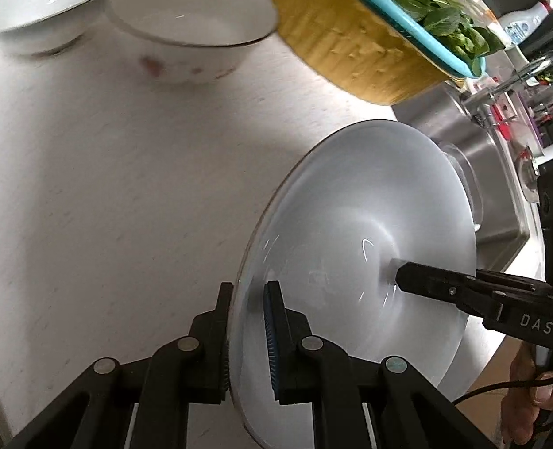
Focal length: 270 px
point (47,240) / the pale speckled tabletop at (81,185) distance:
4 cm
which farther point (197,112) or the pale speckled tabletop at (81,185):
point (197,112)
true distance point (197,112) to point (212,373):
18 cm
point (47,240) distance from viewpoint:
12 cm
range point (362,183) to point (87,243):
17 cm
distance from point (50,332) to point (252,378):
12 cm
